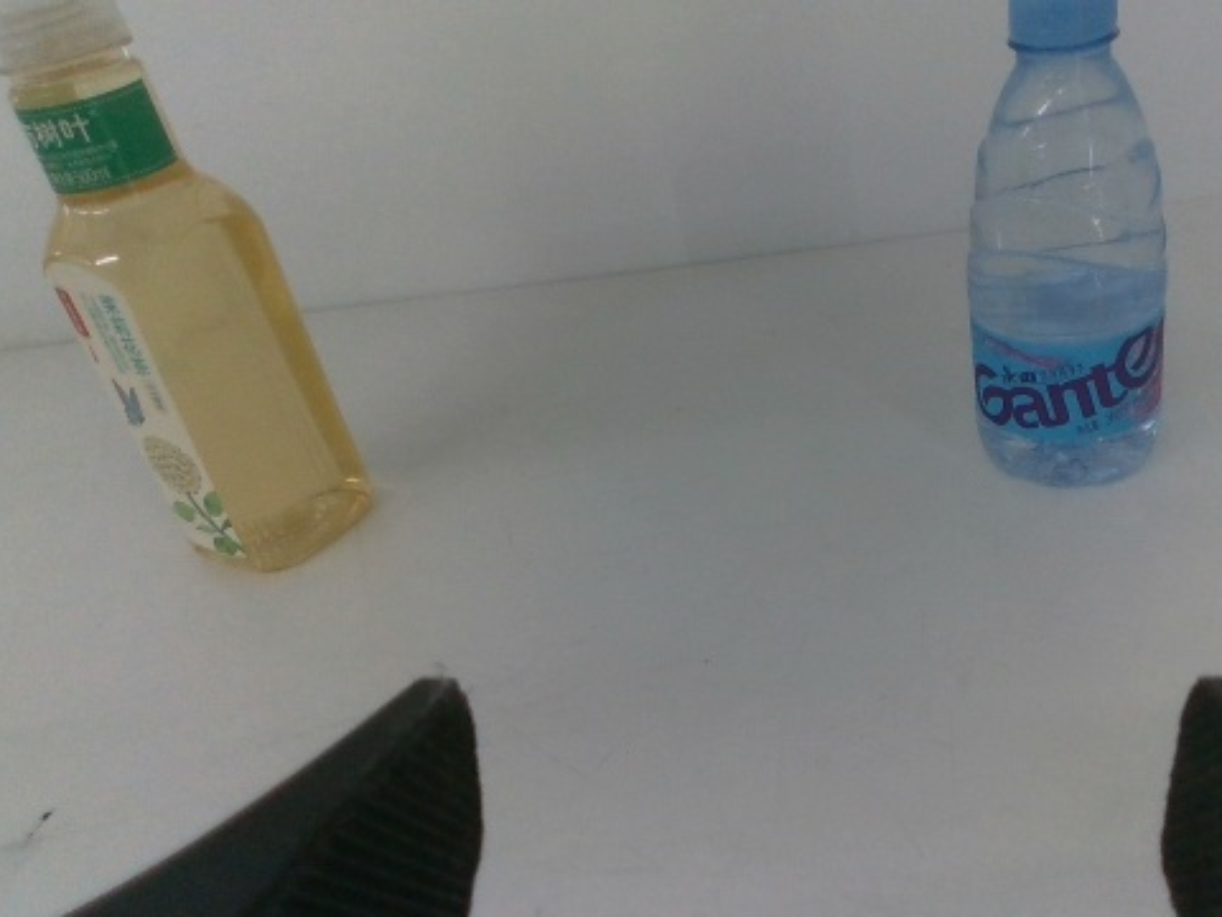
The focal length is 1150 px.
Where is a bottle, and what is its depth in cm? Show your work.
Location: (159, 263)
Edges: (68, 319), (259, 222)
Apparent size = sqrt((259 - 68)^2 + (319 - 222)^2) = 214 px
Real size ≈ 6.9 cm
Depth = focal length * real size / apparent size = 1150 * 6.9 / 214 = 37.1 cm
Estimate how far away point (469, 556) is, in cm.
42.6
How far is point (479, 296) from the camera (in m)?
0.64
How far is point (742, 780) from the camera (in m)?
0.31
